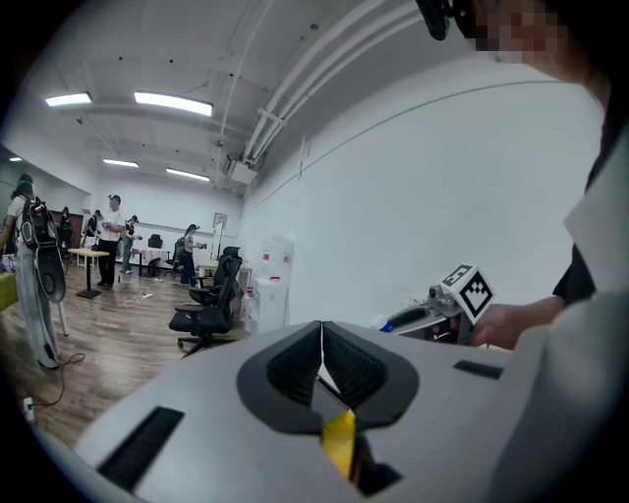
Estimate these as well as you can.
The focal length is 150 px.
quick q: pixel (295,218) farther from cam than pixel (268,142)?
no
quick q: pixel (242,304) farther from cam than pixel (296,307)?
yes
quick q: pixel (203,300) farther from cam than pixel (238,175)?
no
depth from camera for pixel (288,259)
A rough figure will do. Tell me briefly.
The image puts pixel (288,259) at a depth of 1.6m.
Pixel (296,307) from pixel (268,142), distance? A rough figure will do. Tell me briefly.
The distance separating pixel (296,307) and pixel (268,142) is roughly 2.4m.
